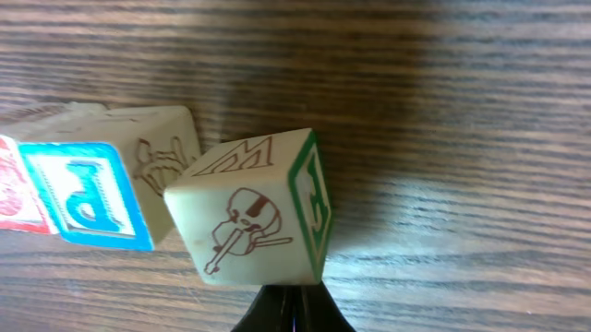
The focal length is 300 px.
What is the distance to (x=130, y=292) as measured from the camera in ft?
0.460

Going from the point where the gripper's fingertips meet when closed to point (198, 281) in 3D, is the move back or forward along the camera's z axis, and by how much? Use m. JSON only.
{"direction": "forward", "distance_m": 0.030}

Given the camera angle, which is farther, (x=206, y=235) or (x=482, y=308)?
(x=482, y=308)

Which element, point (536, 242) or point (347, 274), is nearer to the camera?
point (536, 242)

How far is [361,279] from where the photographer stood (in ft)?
0.340

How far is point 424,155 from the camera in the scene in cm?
8.0

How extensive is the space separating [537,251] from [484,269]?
0.015 meters

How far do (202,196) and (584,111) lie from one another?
8.7 cm

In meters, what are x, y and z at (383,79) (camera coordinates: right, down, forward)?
(0.022, -0.021, 0.074)

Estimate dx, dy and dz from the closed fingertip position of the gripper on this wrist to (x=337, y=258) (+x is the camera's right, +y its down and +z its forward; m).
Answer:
(0.015, -0.003, 0.007)

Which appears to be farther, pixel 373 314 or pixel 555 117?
pixel 373 314

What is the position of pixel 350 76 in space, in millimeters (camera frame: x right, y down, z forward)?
(14, -22, 75)

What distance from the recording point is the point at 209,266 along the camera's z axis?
0.073 m

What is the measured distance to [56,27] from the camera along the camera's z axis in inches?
3.47

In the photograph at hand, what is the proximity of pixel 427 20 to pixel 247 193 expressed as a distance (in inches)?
2.16

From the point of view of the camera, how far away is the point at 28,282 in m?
0.158

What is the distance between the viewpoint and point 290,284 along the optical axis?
7.1 cm

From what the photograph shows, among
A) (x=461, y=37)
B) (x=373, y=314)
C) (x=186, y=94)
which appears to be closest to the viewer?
(x=461, y=37)

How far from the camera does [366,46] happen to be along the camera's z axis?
0.234ft

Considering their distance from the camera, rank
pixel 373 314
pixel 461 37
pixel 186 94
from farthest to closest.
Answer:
pixel 373 314, pixel 186 94, pixel 461 37

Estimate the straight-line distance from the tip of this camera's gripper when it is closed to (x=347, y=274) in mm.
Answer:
22

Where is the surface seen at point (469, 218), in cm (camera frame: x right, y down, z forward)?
(5.0, 1.5, 8.4)

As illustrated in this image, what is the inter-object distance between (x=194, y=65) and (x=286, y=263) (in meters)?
0.059

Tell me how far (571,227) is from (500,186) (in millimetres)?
22

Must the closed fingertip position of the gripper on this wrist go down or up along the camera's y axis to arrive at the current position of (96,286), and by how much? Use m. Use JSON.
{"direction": "down", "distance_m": 0.025}

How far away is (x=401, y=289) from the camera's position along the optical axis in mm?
101

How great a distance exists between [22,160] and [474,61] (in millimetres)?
109
